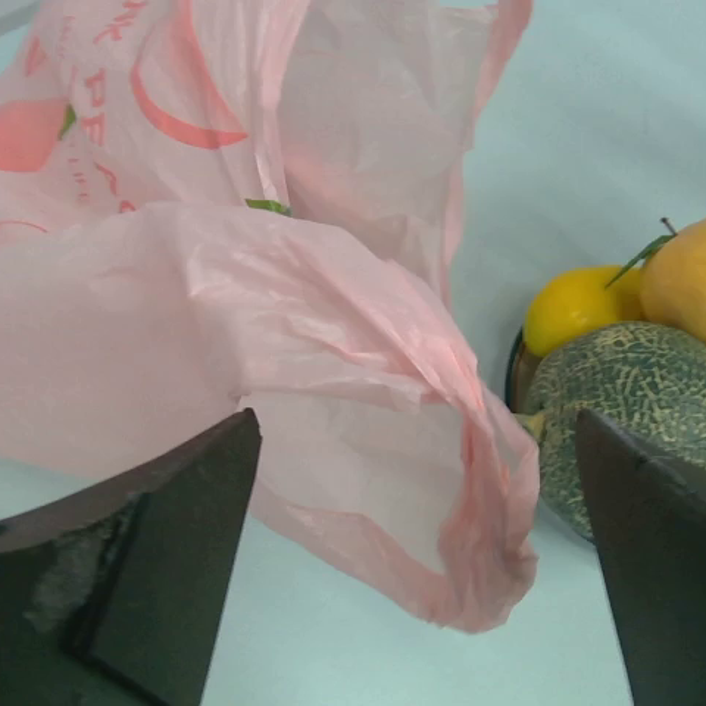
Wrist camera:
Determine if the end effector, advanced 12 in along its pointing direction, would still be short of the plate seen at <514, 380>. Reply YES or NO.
NO
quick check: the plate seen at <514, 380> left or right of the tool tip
right
